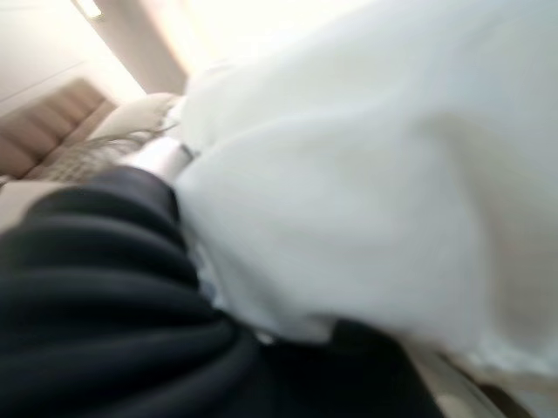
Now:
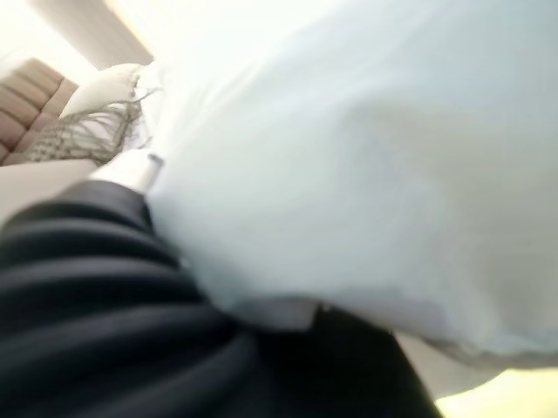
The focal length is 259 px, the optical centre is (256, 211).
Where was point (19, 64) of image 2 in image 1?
[67, 82]
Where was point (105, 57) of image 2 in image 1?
[152, 81]
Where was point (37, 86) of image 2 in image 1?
[78, 105]
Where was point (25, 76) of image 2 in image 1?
[70, 94]
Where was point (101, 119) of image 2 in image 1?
[122, 147]
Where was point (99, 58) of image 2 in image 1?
[146, 81]
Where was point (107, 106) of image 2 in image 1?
[132, 134]
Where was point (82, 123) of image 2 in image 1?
[104, 149]
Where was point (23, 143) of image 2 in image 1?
[51, 156]
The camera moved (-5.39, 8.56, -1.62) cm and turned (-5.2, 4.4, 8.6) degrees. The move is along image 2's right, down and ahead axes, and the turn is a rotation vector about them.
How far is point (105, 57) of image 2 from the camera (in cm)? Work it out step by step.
In image 1: (152, 81)
Lens distortion: small
Corrected for the turn = (152, 81) rotated by (5.2, -4.4, -8.6) degrees = (100, 65)
Disparity in y = 65 - 57 = 8 px, too small to triangulate
Estimated depth ≈ 225.9 cm
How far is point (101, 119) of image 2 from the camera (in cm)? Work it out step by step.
In image 1: (122, 147)
Lens distortion: small
Corrected for the turn = (122, 147) rotated by (5.2, -4.4, -8.6) degrees = (81, 142)
Disparity in y = 142 - 119 = 23 px
Pixels from centre = 142 - 211 = -69 px
Depth = (focal length * move down - pixels from centre * move ahead) / disparity = (259 * 8.56 - (-69) * (-1.62)) / 23 = (2217.04 - 111.78) / 23 = 2105.26 / 23 = 91.5 cm
